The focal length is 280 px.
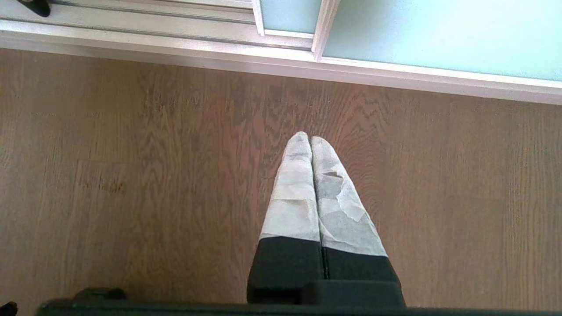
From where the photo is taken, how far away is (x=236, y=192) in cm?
60.9

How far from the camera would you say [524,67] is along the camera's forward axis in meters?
0.512

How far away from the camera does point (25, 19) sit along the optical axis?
54.9 centimetres

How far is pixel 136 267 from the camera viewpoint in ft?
1.948

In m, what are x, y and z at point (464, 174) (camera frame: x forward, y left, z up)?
(0.641, -0.418, -0.035)

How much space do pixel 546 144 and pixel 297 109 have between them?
593 millimetres

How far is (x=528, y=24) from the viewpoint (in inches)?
15.34

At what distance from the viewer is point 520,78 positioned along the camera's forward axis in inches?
21.98

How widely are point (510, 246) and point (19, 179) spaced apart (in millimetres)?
1087

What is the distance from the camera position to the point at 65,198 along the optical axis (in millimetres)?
597

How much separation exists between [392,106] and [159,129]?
0.525 meters

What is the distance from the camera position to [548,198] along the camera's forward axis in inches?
25.30

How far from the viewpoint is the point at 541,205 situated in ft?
2.102

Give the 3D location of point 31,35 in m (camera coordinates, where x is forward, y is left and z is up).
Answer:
(0.561, 0.499, 0.245)

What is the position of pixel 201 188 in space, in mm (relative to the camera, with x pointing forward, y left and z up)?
(606, 173, -65)

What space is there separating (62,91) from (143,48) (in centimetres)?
22.1

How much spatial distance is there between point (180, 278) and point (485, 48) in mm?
716

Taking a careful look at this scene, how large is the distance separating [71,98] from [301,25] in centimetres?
51.5
